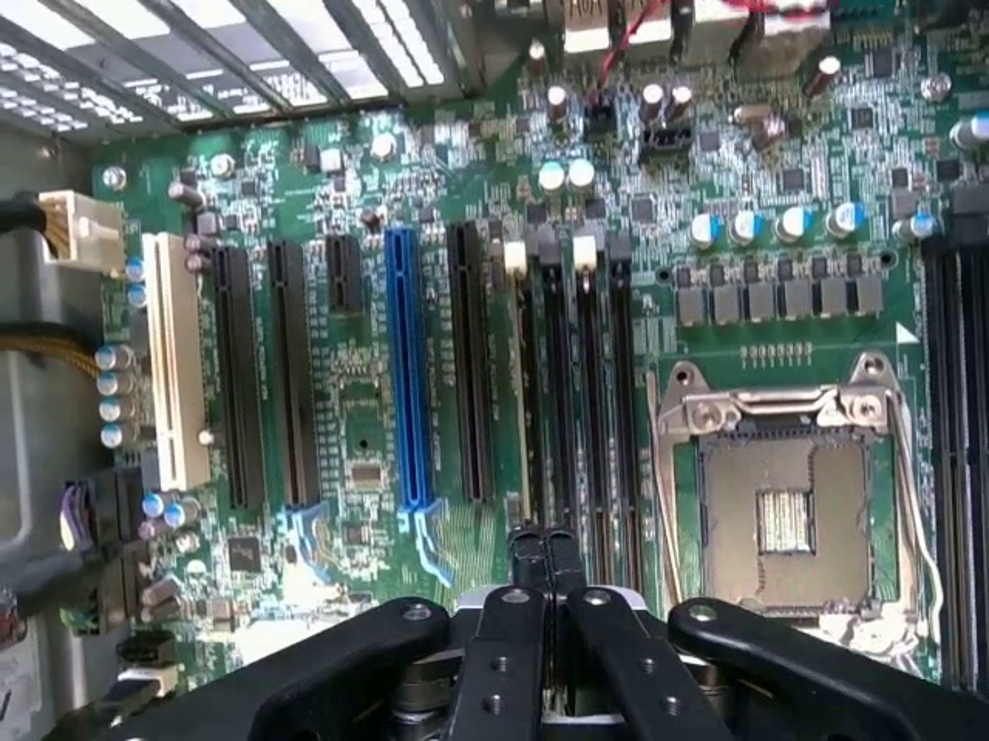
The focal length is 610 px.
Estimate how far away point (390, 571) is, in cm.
20.8
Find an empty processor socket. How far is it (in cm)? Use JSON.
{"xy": [781, 517], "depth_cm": 18.8}
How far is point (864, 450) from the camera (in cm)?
18.3
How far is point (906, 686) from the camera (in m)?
0.080
